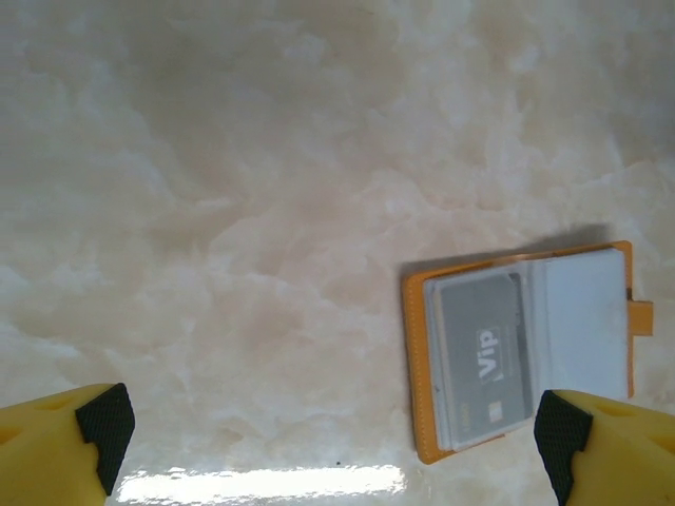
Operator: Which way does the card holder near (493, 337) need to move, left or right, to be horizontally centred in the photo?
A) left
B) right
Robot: A
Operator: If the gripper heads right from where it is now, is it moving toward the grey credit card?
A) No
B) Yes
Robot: B
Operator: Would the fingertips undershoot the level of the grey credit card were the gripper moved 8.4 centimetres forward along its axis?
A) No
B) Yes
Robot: B
